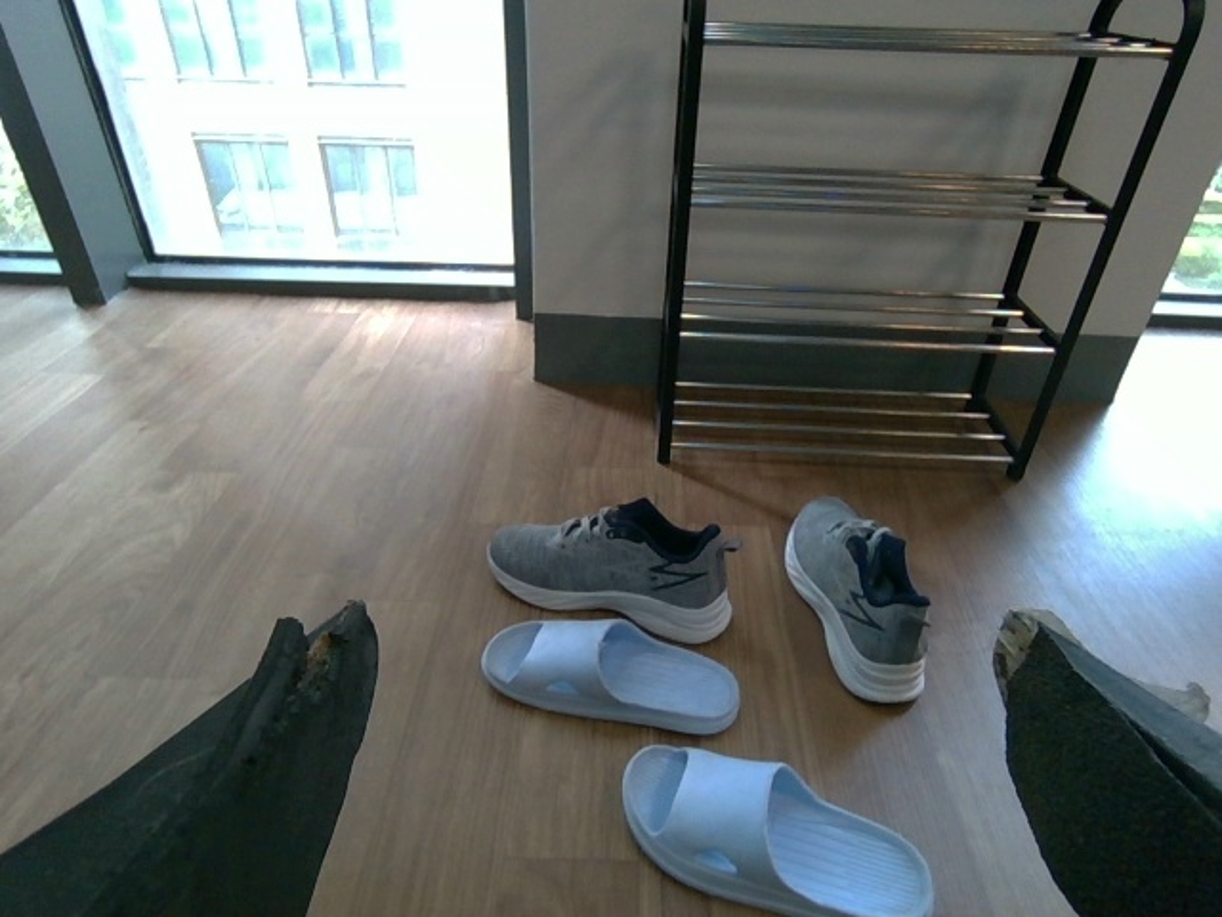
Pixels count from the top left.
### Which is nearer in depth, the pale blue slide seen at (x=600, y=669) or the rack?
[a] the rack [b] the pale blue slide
[b] the pale blue slide

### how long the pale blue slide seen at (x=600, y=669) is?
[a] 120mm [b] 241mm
[b] 241mm

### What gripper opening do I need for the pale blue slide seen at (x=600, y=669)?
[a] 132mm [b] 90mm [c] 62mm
[b] 90mm

